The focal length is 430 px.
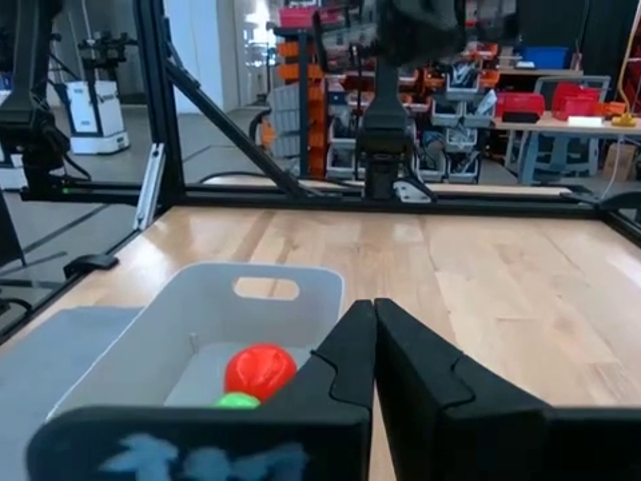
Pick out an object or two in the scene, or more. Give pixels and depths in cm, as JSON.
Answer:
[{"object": "tupperware", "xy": [234, 328], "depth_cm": 39.6}]

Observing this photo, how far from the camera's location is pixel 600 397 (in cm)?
33.5

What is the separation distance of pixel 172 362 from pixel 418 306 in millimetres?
254

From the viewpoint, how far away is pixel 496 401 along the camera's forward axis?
0.188 feet

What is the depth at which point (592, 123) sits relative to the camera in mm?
2377

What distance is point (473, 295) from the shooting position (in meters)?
0.485

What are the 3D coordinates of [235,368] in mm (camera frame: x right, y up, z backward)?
(-60, -91, -307)

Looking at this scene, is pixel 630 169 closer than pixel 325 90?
No

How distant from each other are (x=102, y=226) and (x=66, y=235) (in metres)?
0.251

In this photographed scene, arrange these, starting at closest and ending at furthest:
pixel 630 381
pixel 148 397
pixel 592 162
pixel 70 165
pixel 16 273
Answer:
pixel 148 397 < pixel 630 381 < pixel 70 165 < pixel 16 273 < pixel 592 162

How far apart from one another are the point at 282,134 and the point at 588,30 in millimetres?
3224

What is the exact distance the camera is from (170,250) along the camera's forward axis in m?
0.600

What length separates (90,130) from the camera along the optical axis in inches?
147.61

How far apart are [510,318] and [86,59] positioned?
13.634 feet

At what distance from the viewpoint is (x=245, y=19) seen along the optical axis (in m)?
4.614

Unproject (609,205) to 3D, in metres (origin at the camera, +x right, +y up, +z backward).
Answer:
(0.483, 0.059, -0.708)

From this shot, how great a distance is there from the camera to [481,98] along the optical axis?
2211 millimetres

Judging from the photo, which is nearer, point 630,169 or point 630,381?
point 630,381
